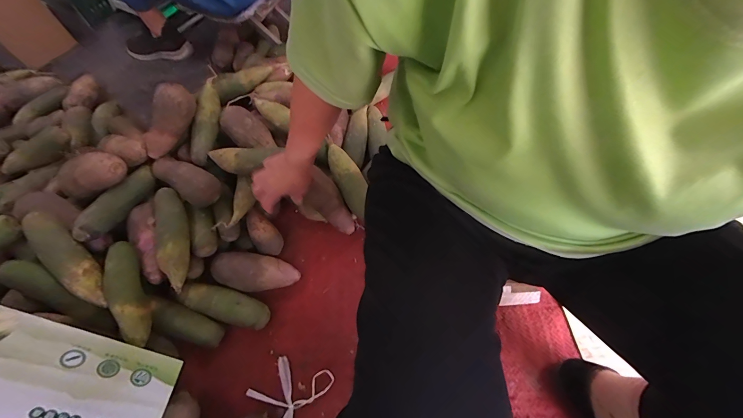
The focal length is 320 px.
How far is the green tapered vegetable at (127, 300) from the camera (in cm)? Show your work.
Opposite edges: (114, 243), (141, 347)
Real size ≈ 18.7 cm
Size in pixels = √((141 − 114)² + (347 − 243)²) = 107 px
Depth = focal length × real size ÷ size in pixels = 320 × 18.7 ÷ 107 = 55.9 cm
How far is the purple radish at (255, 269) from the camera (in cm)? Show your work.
Opposite edges: (210, 265), (299, 279)
Real size ≈ 18.4 cm
Size in pixels = √((299 − 210)² + (279 − 265)²) = 90 px
Depth = focal length × real size ÷ size in pixels = 320 × 18.4 ÷ 90 = 65.4 cm
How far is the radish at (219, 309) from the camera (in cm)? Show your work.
Opposite edges: (181, 290), (269, 319)
Real size ≈ 18.4 cm
Size in pixels = √((269 − 181)² + (319 − 290)²) = 93 px
Depth = focal length × real size ÷ size in pixels = 320 × 18.4 ÷ 93 = 63.3 cm
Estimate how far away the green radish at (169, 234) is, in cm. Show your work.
Opposite edges: (171, 188), (173, 288)
Real size ≈ 19.1 cm
Size in pixels = √((173 − 171)² + (288 − 188)²) = 100 px
Depth = focal length × real size ÷ size in pixels = 320 × 19.1 ÷ 100 = 61.1 cm
